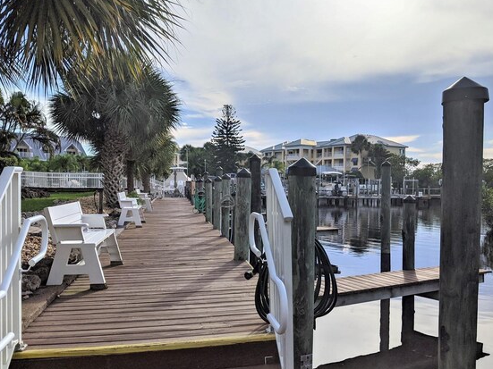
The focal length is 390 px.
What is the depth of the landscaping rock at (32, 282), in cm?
344.1
